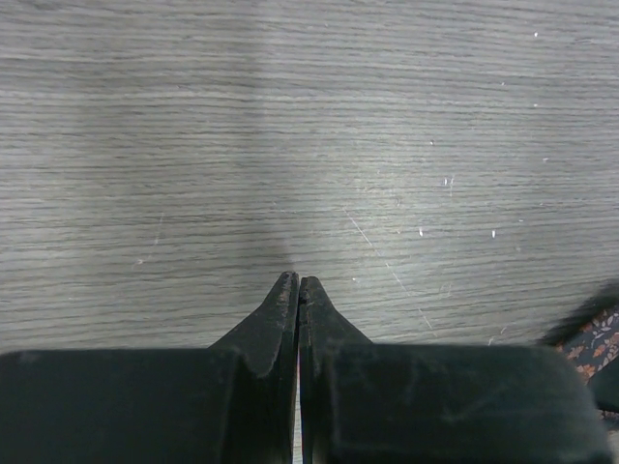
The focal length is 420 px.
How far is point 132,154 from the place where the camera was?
5.34 inches

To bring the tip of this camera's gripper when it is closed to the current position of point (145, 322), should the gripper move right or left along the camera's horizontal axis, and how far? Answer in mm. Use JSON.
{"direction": "left", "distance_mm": 56}

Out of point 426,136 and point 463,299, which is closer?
point 426,136

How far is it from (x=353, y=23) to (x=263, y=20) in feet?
0.100

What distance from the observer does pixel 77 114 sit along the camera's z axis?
129 millimetres

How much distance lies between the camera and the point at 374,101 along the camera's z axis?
150 mm

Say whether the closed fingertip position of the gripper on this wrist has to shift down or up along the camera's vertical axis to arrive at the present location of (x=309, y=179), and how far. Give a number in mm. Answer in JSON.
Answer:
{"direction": "up", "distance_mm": 38}

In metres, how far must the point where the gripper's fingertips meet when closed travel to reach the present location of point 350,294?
0.031

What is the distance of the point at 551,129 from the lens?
17.1 cm

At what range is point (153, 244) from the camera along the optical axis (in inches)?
5.72

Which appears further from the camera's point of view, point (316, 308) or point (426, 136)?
point (426, 136)

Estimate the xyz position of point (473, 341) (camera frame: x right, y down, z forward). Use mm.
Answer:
(76, 51, 193)

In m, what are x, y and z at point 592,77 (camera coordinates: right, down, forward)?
(0.114, -0.062, 0.169)

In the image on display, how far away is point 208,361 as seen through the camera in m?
0.034

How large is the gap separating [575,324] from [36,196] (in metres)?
0.238

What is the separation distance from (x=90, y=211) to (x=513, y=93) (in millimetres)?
161

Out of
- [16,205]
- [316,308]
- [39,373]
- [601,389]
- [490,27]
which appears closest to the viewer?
[39,373]

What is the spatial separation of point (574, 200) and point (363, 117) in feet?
0.347

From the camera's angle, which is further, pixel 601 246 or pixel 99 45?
pixel 601 246

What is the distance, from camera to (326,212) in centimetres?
15.7

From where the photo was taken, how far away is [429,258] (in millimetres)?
174

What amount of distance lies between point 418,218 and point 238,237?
7.1cm

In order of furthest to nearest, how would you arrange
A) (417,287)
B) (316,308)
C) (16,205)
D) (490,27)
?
(417,287), (490,27), (16,205), (316,308)

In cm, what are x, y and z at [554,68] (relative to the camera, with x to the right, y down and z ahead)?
(9.6, -6.4, 16.3)

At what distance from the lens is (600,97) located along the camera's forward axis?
17.2cm

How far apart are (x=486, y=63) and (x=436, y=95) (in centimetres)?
2.3

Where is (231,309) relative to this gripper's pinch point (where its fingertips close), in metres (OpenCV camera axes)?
(-0.025, 0.011, 0.010)
